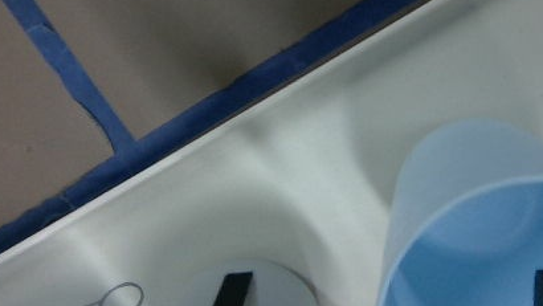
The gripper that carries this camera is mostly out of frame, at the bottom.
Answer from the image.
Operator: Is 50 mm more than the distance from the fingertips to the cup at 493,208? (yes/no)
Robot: No
